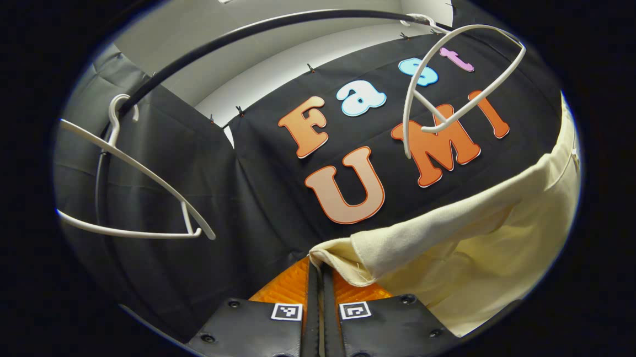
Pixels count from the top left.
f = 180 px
So how far away from us is the spot at x=304, y=204 in this picture? Roughly is fine.
34 inches.
how far away is the spot at x=266, y=189 from the spot at x=288, y=274
Roughly is fine.
33 inches.
Who is nearer to the camera, the spot at x=288, y=274 or the spot at x=266, y=189?
The spot at x=288, y=274.
how far is the spot at x=295, y=87 from the spot at x=226, y=285 in real life
Roughly is fine.
45 inches.
For the log: distance between the spot at x=212, y=81 and the spot at x=304, y=204? Roughly is fine.
70 inches.
What distance is the spot at x=332, y=88 from the camera at? Roughly is fine.
32 inches.
Which one is farther, camera-wise: the spot at x=226, y=285 or the spot at x=295, y=87?
The spot at x=295, y=87.
